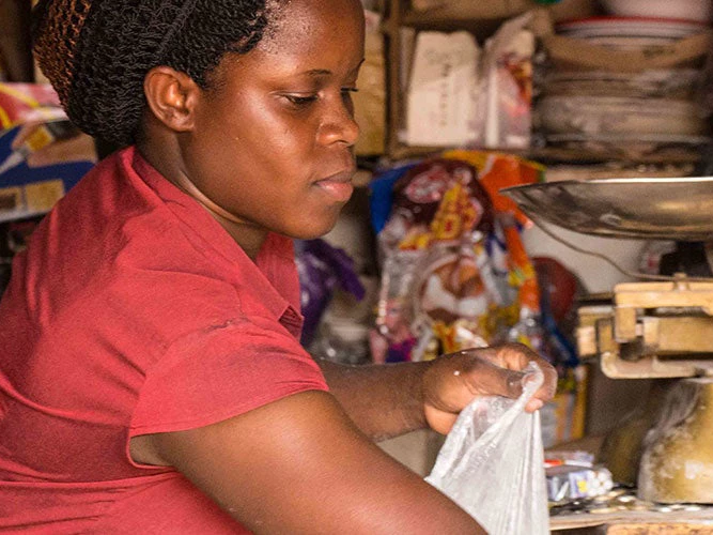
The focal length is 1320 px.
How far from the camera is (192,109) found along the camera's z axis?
3.52ft

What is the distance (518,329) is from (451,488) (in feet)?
4.75

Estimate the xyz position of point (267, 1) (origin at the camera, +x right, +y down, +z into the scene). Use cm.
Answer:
(-7, -21, 103)

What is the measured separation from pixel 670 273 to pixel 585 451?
0.65 m

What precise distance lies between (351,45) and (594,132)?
166 cm

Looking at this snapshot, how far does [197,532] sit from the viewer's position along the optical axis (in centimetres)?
105

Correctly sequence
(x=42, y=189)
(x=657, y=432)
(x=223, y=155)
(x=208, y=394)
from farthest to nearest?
(x=42, y=189)
(x=657, y=432)
(x=223, y=155)
(x=208, y=394)

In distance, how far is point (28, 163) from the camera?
2.48 metres

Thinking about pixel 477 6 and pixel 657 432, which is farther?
pixel 477 6

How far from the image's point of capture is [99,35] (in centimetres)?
108

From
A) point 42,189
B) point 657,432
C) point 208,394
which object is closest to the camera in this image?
point 208,394

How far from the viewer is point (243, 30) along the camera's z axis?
40.4 inches

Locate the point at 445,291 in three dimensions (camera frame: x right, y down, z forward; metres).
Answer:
(0.17, 0.05, 2.54)

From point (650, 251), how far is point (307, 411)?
6.08ft

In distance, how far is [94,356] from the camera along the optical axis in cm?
97

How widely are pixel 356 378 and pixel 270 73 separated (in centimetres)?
47

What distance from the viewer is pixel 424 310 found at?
2546 mm

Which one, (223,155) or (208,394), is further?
(223,155)

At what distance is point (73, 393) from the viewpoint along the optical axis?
38.9 inches

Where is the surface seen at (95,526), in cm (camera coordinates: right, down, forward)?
(-20, 20, 103)

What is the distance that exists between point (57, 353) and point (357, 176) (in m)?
1.74

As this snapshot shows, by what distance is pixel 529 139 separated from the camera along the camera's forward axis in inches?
108

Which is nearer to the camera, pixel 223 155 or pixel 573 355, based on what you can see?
pixel 223 155
